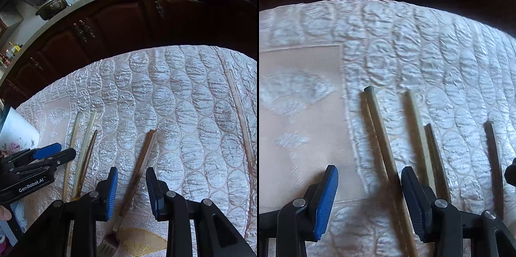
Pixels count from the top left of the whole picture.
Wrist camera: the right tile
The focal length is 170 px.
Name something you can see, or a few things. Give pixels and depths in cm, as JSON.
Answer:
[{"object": "pale chopstick", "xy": [383, 138], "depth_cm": 14.0}, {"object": "thin dark utensil", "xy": [436, 160], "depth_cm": 14.8}, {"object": "quilted satin cloth", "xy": [455, 59], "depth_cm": 17.8}]

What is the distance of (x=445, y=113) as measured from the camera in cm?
17.0

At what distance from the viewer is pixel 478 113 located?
184mm

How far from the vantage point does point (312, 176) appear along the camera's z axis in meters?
0.115

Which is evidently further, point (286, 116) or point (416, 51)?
point (416, 51)

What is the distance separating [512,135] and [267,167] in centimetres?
27.9

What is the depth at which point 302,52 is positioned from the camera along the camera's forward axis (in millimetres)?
124

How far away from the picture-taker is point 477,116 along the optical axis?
0.182 metres

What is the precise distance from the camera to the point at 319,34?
0.125 meters

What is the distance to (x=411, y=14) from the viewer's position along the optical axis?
15.3cm

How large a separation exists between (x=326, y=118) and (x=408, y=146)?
0.071m

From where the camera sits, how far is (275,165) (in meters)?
0.109

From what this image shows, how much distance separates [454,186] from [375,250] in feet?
0.282

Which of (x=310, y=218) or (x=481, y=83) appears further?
(x=481, y=83)

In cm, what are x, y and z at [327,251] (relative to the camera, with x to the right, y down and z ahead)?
(-4.0, 8.9, 9.6)

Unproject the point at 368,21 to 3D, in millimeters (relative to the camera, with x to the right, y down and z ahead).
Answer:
(-15, -99, 137)

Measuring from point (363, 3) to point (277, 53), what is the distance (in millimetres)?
95
